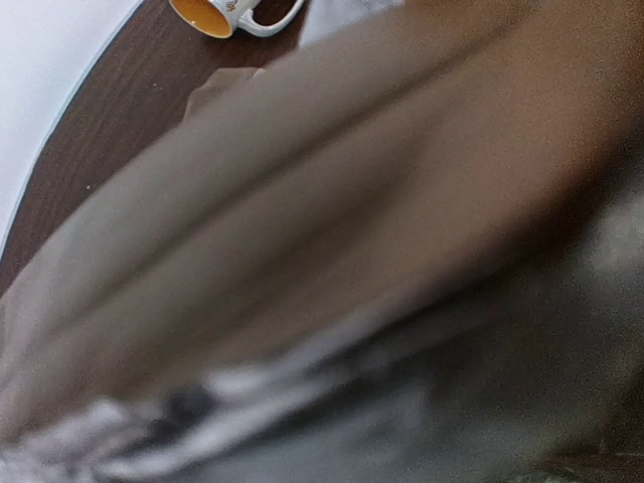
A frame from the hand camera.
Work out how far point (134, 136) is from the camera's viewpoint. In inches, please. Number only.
12.4

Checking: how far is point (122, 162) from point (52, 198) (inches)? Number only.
5.0

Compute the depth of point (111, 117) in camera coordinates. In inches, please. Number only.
12.6

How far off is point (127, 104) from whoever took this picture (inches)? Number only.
12.5

